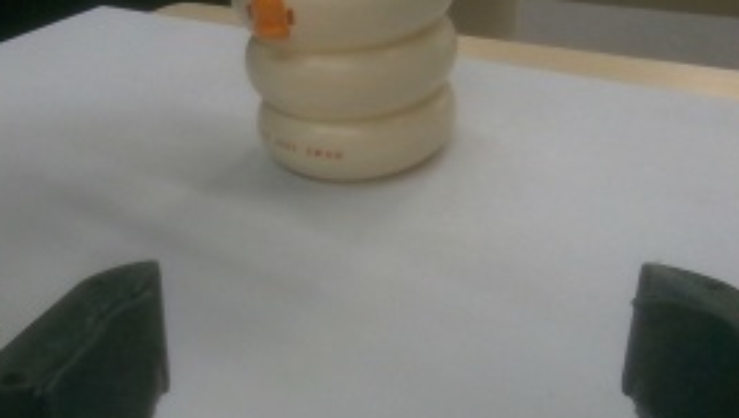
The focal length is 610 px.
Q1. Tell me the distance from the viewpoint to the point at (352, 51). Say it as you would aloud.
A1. Twenty-six centimetres.

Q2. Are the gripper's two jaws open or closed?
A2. Wide open

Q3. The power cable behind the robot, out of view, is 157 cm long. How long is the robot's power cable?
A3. The power cable is 157 cm long.

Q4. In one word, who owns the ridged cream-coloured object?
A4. The photo can't show who owns it, so I can't tell.

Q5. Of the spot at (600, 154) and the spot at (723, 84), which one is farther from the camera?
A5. The spot at (723, 84).

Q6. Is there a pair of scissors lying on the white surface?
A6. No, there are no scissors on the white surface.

